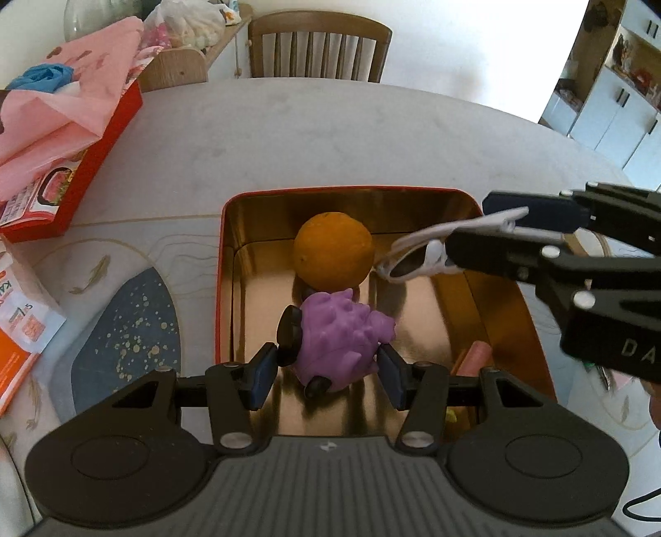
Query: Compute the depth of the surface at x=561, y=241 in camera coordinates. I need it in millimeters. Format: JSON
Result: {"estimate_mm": 87}
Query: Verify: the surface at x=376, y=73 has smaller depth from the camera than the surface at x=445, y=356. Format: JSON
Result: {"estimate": false}
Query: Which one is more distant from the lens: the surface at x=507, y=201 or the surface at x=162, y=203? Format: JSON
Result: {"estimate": "surface at x=162, y=203"}
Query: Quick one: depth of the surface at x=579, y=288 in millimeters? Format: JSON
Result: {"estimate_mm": 73}
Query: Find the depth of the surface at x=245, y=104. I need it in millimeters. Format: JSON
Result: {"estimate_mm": 370}
